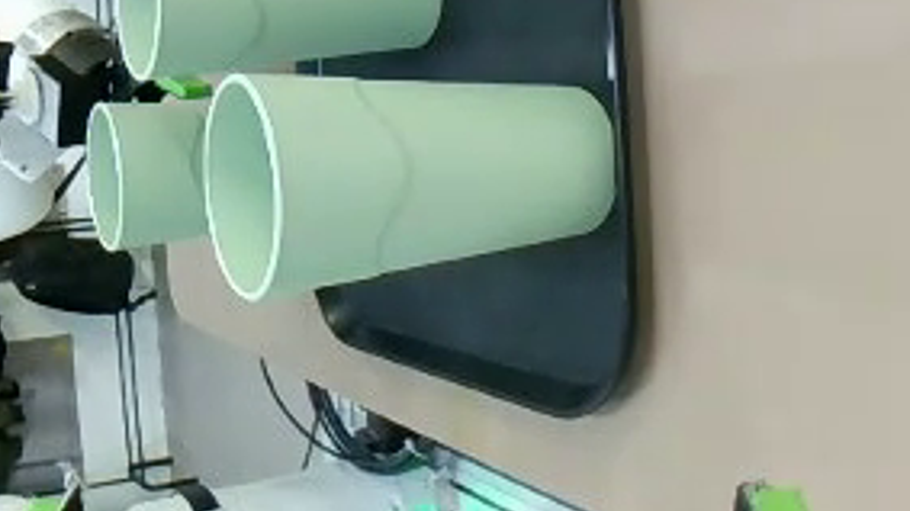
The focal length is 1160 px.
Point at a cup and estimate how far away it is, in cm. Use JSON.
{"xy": [345, 181], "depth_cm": 41.7}
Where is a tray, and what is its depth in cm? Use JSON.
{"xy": [528, 326], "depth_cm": 55.8}
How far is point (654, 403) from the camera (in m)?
0.477
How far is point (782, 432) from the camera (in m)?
0.408
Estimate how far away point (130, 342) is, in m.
4.233
